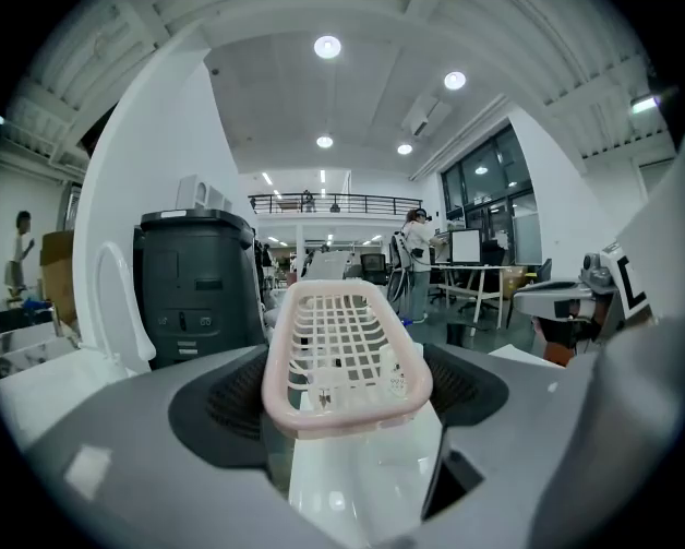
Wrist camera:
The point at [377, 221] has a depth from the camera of 5.9 m.
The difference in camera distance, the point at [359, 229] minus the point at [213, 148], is 4.4 m.
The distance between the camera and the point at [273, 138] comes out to 4.2 m.
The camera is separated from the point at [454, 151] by 3.8 m.
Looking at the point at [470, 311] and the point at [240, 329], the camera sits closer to the point at [240, 329].
